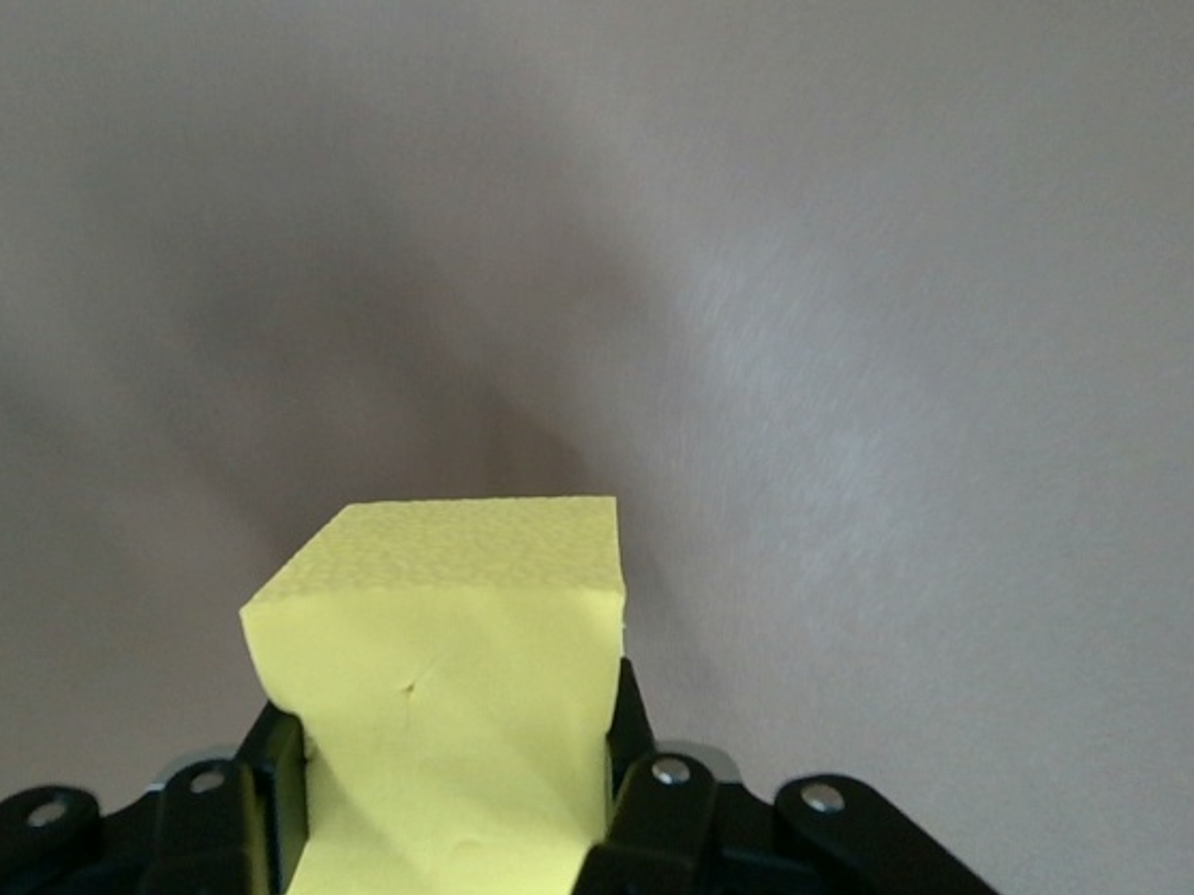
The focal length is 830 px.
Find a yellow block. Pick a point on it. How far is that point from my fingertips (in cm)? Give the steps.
Where the fingertips would meet: at (459, 699), depth ~ 16.4 cm
Yellow block: at (439, 639), depth ~ 12.6 cm
Ahead = object depth - fingertip depth = 12.6 - 16.4 = -3.8 cm
Right of the fingertips ~ -0.1 cm
Down from the fingertips ~ -2.3 cm
Total distance = sqrt(ahead**2 + right**2 + down**2) = sqrt((-3.8)**2 + (-0.1)**2 + (-2.3)**2) = 4.4 cm
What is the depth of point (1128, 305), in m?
0.194
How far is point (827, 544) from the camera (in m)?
0.208
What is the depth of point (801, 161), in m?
0.199
